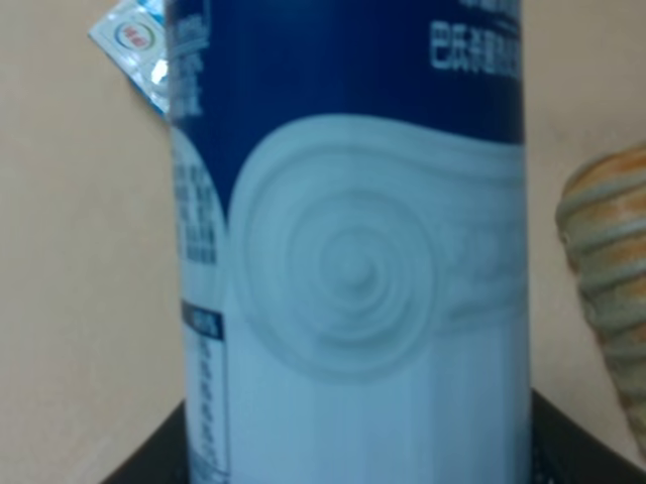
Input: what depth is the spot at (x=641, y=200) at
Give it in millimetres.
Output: Around 242 millimetres.
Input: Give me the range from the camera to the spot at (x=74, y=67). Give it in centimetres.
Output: About 33.2 centimetres from the camera.
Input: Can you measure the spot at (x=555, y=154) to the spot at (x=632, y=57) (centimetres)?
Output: Straight line: 6.7 centimetres.
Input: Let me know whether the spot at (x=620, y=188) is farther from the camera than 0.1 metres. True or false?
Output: True
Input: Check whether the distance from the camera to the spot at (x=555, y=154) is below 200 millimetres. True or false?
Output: False
